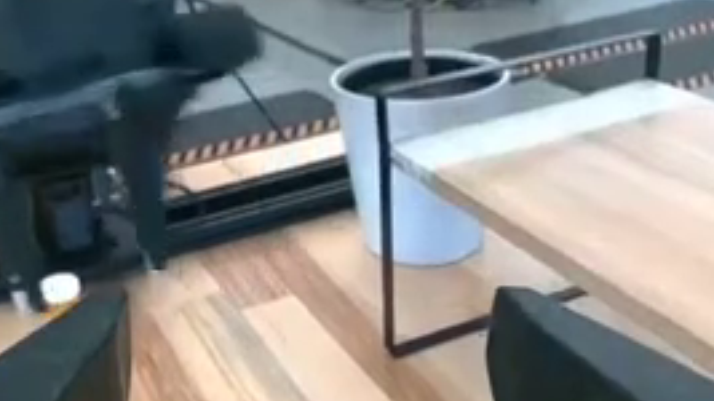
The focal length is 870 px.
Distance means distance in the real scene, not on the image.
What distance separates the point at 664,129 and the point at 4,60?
1.215 ft

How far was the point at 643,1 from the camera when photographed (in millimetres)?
4485

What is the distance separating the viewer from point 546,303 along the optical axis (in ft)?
0.344

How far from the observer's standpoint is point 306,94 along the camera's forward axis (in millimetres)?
3512

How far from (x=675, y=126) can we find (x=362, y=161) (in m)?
0.226

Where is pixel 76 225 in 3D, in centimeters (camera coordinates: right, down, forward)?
(-22.5, 2.0, 66.9)

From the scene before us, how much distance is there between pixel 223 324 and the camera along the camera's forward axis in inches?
24.46

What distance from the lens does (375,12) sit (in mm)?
4672

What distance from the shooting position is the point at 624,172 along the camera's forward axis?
46.9 cm

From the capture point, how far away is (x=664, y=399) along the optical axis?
79 mm

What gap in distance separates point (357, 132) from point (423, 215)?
8.0 centimetres

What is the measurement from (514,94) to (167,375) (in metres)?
0.310

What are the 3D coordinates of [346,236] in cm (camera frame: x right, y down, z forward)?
(-1.2, 3.0, 74.0)

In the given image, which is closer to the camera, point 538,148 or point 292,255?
point 538,148

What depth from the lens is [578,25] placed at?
416.6 centimetres

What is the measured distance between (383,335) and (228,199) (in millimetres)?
241

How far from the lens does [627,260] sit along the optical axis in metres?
0.391

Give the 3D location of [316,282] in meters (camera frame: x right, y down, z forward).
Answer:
(-0.034, 0.062, 0.672)

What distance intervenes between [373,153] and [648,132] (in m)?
0.199
